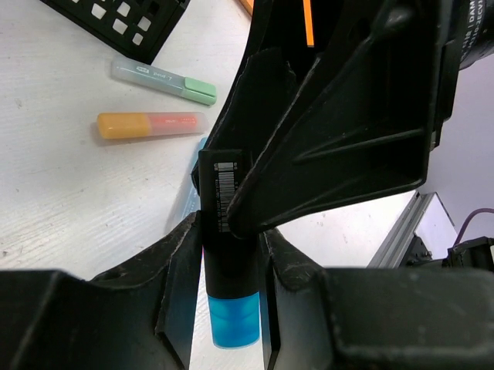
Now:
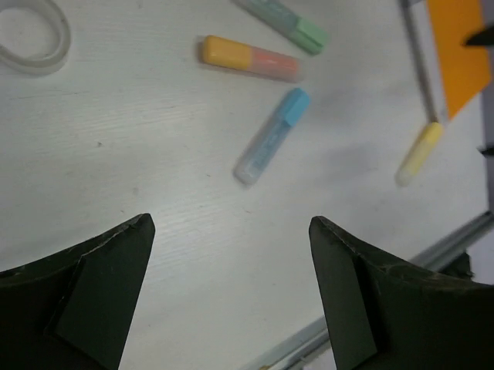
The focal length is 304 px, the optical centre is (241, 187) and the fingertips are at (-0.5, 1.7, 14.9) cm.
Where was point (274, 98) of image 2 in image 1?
[186, 152]
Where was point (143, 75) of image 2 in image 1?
[40, 168]
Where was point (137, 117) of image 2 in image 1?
[43, 212]
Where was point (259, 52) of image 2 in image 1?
[155, 116]
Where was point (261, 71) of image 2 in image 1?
[164, 132]
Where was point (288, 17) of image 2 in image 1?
[174, 80]
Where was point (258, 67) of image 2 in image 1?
[159, 129]
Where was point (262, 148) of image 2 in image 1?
[187, 202]
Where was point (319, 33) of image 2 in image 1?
[208, 86]
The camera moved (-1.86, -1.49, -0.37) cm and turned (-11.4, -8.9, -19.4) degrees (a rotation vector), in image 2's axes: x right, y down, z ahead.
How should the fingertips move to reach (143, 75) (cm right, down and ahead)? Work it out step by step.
Match in image 1: (40, 168)
Lens distortion: small, but the shift is too small to rely on once the turn is undone
Depth by eye ≈ 24.5 cm
Right of the camera ≈ -7.9 cm
Down from the camera ≈ -9.2 cm
From the fingertips = (right, down, depth) - fingertips = (-7.9, -9.2, 24.5) - (-0.5, 1.7, 14.9) = (-7.4, -10.9, 9.6) cm
Is that point where the fingertips would close? no
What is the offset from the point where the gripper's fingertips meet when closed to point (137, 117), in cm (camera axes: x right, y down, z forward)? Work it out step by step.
Match in image 1: (43, 212)
Lens distortion: small, but the shift is too small to rely on once the turn is undone
Depth by eye ≈ 24.4 cm
Right of the camera = (x - centre x) * depth / focal length = (137 - 241) * 24.4 / 304 = -8.3 cm
Down from the camera = (y - centre y) * depth / focal length = (117 - 187) * 24.4 / 304 = -5.6 cm
From the fingertips = (right, down, depth) - fingertips = (-8.3, -5.6, 24.4) - (-0.5, 1.7, 14.9) = (-7.8, -7.3, 9.5) cm
Is that point where the fingertips would close? no
